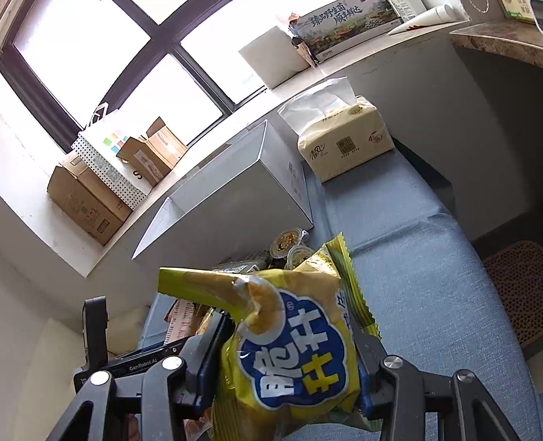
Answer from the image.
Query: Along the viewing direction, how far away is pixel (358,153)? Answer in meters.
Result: 0.366 m
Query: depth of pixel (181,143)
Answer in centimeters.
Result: 105.3 cm
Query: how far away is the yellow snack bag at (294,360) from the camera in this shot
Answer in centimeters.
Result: 6.9 cm
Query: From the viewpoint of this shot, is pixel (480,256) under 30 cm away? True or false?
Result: False
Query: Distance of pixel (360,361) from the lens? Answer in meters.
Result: 0.072 m
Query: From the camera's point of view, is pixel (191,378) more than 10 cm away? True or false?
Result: False
